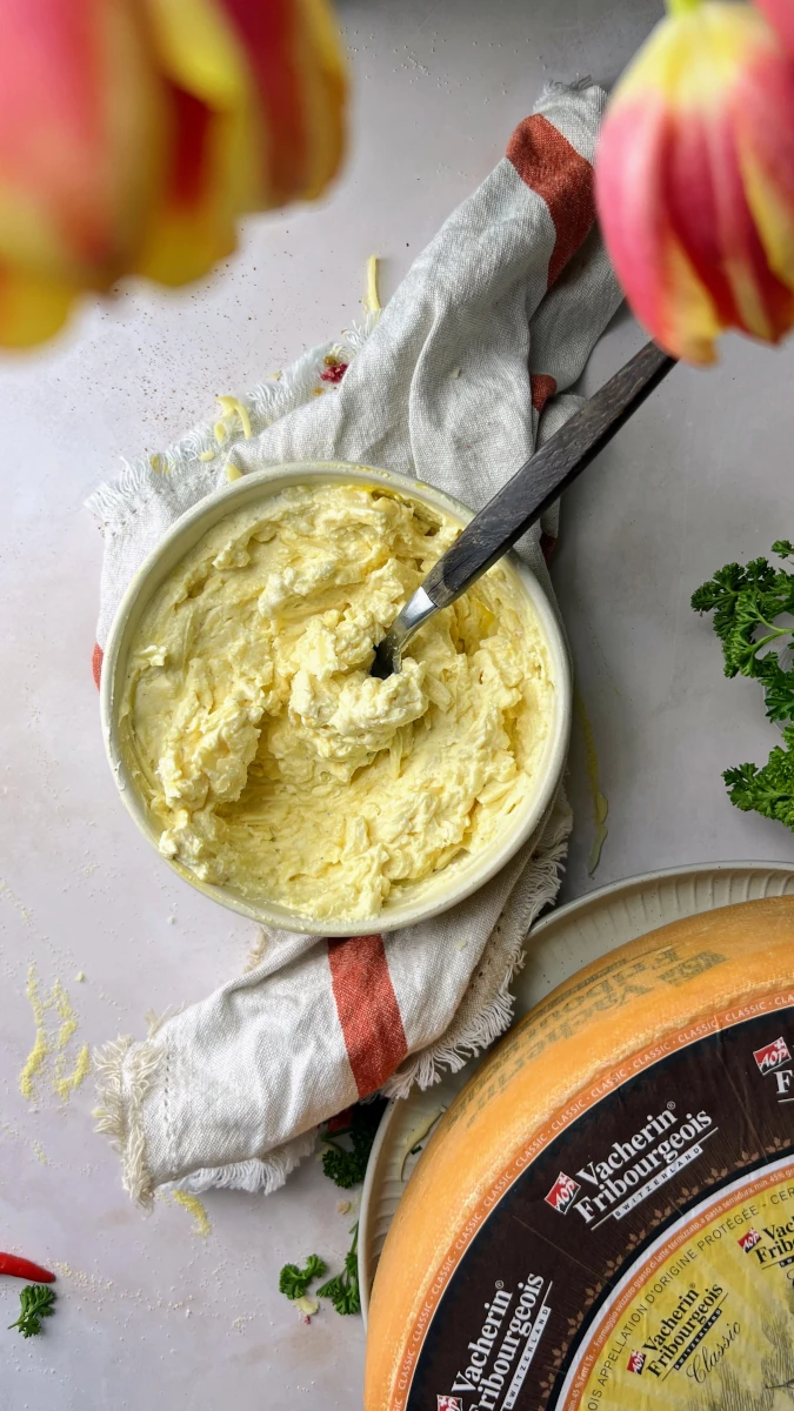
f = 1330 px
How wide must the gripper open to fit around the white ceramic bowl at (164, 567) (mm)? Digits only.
175
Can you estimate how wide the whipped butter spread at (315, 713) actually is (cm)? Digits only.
15.9
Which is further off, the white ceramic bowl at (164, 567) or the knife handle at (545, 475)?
white ceramic bowl
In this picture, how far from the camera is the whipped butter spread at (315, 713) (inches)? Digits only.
19.3
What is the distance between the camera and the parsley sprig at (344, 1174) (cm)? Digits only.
57.1
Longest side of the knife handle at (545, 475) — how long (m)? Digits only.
0.098
